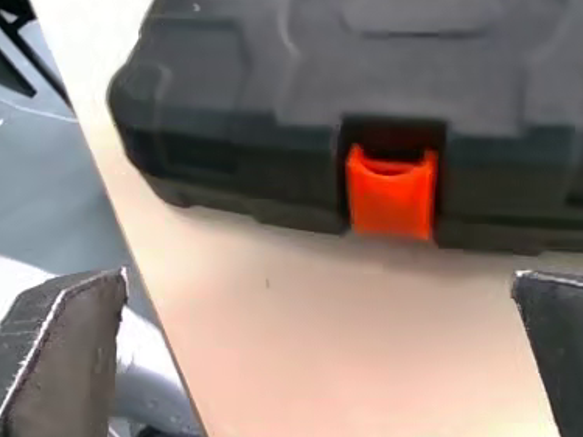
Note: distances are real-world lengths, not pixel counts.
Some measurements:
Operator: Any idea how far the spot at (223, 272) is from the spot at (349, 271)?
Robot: approximately 5.4 centimetres
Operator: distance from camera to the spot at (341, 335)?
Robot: approximately 23.7 centimetres
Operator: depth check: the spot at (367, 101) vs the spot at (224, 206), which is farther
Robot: the spot at (224, 206)
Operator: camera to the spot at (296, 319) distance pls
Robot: approximately 24.4 centimetres
